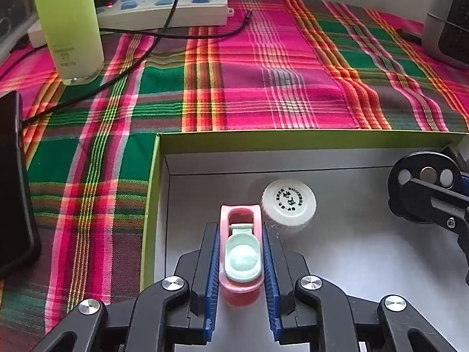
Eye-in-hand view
The white cap is approximately 26 millimeters in width.
Given the white cap and the green bottle, the farther one from the lens is the green bottle.
Measured from the camera, the open box is 140 millimeters away.
The 3D distance between the white cap at (290, 200) and the open box at (329, 139) comes to 40 millimeters.
